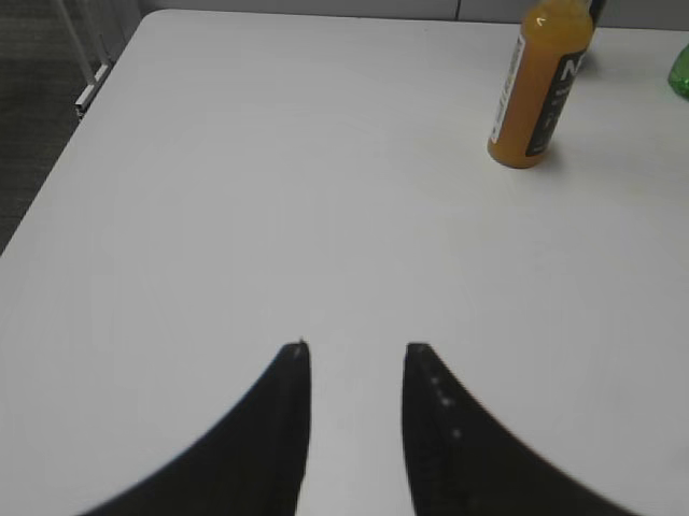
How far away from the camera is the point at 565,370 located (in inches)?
14.57

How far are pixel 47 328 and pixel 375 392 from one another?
0.825 ft

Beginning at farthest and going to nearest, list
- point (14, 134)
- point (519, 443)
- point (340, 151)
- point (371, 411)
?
point (14, 134)
point (340, 151)
point (371, 411)
point (519, 443)

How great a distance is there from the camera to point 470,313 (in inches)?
15.81

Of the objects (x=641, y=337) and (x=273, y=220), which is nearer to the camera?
(x=641, y=337)

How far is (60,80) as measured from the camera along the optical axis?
70.81 inches

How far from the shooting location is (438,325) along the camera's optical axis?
0.396 m

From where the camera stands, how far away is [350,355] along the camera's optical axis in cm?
38.2

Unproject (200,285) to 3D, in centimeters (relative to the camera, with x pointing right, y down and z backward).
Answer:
(-11.8, 3.4, -42.5)

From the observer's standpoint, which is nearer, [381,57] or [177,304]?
[177,304]

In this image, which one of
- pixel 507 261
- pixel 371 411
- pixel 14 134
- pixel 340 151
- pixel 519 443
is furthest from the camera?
pixel 14 134

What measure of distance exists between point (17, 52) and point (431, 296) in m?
2.094

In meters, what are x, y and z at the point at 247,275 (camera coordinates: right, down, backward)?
(-0.082, 0.027, -0.430)

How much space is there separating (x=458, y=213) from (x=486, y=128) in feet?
0.412

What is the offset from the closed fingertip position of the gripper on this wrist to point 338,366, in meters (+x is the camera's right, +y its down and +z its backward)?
(-0.009, 0.055, -0.257)

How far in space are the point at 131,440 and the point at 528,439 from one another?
0.840 ft

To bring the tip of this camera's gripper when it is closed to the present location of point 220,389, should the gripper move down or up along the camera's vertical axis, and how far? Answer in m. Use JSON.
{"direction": "down", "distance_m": 0.069}

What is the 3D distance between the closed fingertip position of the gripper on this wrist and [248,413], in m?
0.038

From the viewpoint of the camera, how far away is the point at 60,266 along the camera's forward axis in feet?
1.450

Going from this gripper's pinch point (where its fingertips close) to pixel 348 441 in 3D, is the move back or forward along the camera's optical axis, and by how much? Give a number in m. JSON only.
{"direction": "forward", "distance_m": 0.223}

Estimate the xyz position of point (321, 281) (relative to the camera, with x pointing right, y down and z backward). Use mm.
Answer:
(-21, 31, -424)

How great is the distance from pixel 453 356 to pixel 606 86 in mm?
384

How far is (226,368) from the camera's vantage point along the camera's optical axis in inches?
14.89

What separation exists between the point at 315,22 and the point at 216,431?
2.262ft

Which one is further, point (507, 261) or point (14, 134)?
point (14, 134)

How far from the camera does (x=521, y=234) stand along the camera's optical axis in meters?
0.450

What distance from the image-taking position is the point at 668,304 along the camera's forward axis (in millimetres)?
402
